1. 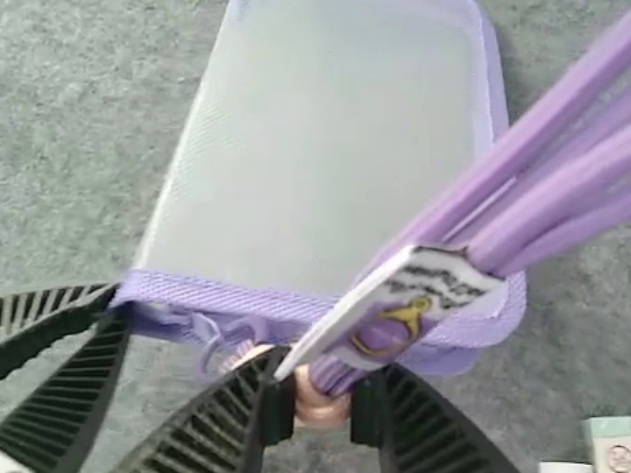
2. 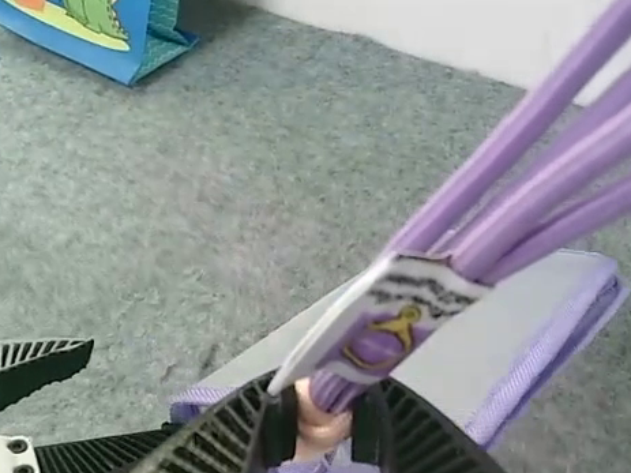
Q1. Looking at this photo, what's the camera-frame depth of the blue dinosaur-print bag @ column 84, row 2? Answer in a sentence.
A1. The blue dinosaur-print bag @ column 84, row 2 is at a depth of 53.2cm.

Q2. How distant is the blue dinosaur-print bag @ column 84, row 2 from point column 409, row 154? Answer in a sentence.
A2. The direct distance between point column 409, row 154 and the blue dinosaur-print bag @ column 84, row 2 works out to 29.8cm.

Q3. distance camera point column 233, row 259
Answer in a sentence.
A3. Point column 233, row 259 lies at roughly 40.6cm from the camera.

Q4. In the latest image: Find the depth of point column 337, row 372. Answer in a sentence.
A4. The camera is separated from point column 337, row 372 by 11.3cm.

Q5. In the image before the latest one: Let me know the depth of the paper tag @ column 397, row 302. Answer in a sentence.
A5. The range from the camera to the paper tag @ column 397, row 302 is 9.3cm.

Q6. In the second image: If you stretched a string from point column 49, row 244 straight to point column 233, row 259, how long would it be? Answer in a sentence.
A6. Measured in 3D, the distance from point column 49, row 244 to point column 233, row 259 is 12.7cm.

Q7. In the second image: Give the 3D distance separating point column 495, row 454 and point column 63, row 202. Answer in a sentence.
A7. Point column 63, row 202 lies at a distance from point column 495, row 454 of about 33.7cm.

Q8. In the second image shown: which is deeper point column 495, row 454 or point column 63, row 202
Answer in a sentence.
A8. Looking at point column 495, row 454 and point column 63, row 202, the one further back is point column 63, row 202.

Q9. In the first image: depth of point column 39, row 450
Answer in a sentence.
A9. Measured from the camera, point column 39, row 450 is 15.5cm away.

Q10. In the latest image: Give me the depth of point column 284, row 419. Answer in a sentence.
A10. From the look of it, point column 284, row 419 is 12.0cm from the camera.

